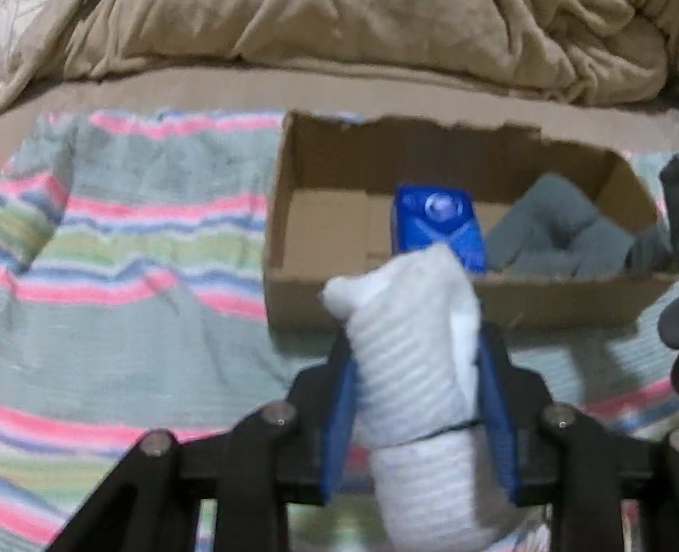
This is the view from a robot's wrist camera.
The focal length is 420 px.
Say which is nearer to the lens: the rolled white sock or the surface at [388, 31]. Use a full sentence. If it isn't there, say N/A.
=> Comparing the rolled white sock with the surface at [388, 31], the nearer to the camera is the rolled white sock.
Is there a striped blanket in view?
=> Yes
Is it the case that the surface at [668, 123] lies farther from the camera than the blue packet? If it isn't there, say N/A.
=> Yes
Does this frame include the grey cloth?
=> Yes
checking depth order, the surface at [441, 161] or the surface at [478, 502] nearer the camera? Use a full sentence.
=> Depth-wise, of the surface at [441, 161] and the surface at [478, 502], the nearer is the surface at [478, 502].
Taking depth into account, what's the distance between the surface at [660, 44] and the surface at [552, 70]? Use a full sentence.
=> The actual distance between the surface at [660, 44] and the surface at [552, 70] is close to 10.5 inches.
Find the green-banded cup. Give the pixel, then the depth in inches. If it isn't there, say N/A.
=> N/A
